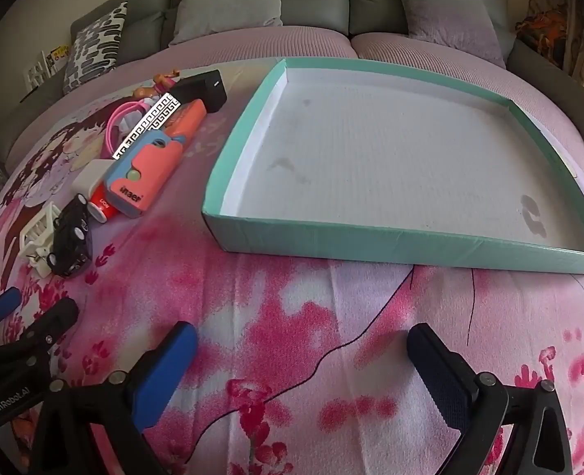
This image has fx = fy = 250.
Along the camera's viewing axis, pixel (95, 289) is 125 mm out.
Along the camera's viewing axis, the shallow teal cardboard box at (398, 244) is 105 mm out.
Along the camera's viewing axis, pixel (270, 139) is 183 mm out.
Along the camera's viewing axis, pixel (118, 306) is 118 mm out.
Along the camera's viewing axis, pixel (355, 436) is 79 mm out.
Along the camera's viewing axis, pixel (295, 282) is 122 mm out.
